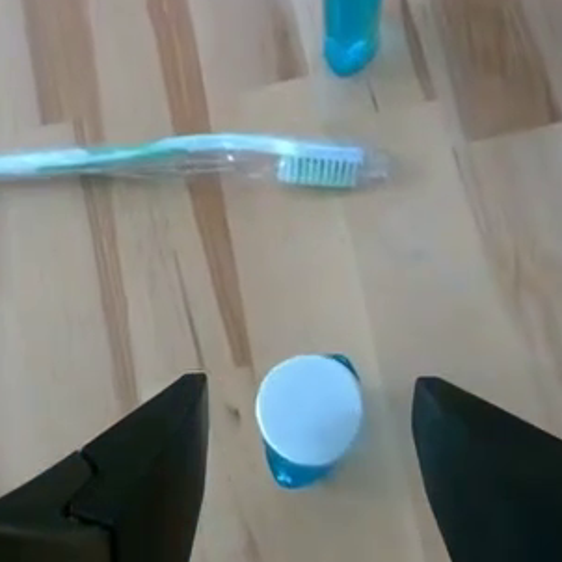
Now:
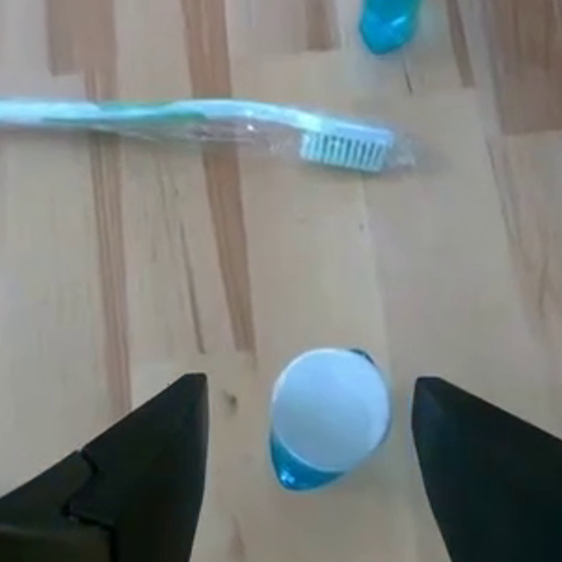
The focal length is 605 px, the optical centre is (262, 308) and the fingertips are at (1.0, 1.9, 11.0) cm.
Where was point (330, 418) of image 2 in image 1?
[311, 417]
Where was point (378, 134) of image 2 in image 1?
[349, 152]
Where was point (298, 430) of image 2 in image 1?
[284, 432]
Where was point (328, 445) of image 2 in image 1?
[313, 442]
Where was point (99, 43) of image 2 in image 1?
[84, 92]
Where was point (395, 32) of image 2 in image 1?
[357, 55]
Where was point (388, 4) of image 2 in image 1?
[347, 29]
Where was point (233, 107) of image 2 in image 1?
[213, 140]
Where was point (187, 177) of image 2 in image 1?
[175, 208]
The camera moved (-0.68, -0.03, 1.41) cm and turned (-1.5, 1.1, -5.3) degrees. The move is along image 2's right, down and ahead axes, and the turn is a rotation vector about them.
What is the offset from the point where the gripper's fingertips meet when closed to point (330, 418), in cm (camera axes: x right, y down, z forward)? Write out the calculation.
Same point in image 1: (311, 417)
Lens distortion: small
Corrected for the turn = (311, 417) rotated by (1.5, -1.1, 5.3) degrees = (290, 404)
Disparity in x = 290 − 330 = -40 px
Pixels from centre = 290 − 262 = 28 px
Depth = (focal length × move right − pixels from centre × move ahead) ÷ disparity = (605 × (-0.68) − 28 × 1.41) ÷ (-40) = (-411.4 − 39.48) ÷ (-40) = -450.88 ÷ (-40) = 11.3 cm
Right of the camera = (x − centre x) × depth ÷ focal length = (330 − 262) × 11.3 ÷ 605 = 1.3 cm
Down from the camera = (y − centre y) × depth ÷ focal length = (418 − 308) × 11.3 ÷ 605 = 2.1 cm
Offset = (right, down, depth) − fingertips = (1.3, 2.1, 11.3) − (1.0, 1.9, 11.0) = (0.3, 0.2, 0.3) cm
Between the fingers? yes
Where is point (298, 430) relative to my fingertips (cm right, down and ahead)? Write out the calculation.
Same point in image 1: (284, 432)
Lens distortion: small
Corrected for the turn = (284, 432) rotated by (1.5, -1.1, 5.3) degrees = (262, 417)
Disparity in x = 262 − 298 = -36 px
Pixels from centre = 262 − 262 = 0 px
Depth = (focal length × move right − pixels from centre × move ahead) ÷ disparity = (605 × (-0.68) − 0 × 1.41) ÷ (-36) = (-411.4 − 0) ÷ (-36) = -411.4 ÷ (-36) = 11.4 cm
Right of the camera = (x − centre x) × depth ÷ focal length = (298 − 262) × 11.4 ÷ 605 = 0.7 cm
Down from the camera = (y − centre y) × depth ÷ focal length = (430 − 308) × 11.4 ÷ 605 = 2.3 cm
Offset = (right, down, depth) − fingertips = (0.7, 2.3, 11.4) − (1.0, 1.9, 11.0) = (-0.3, 0.4, 0.4) cm
Between the fingers? yes
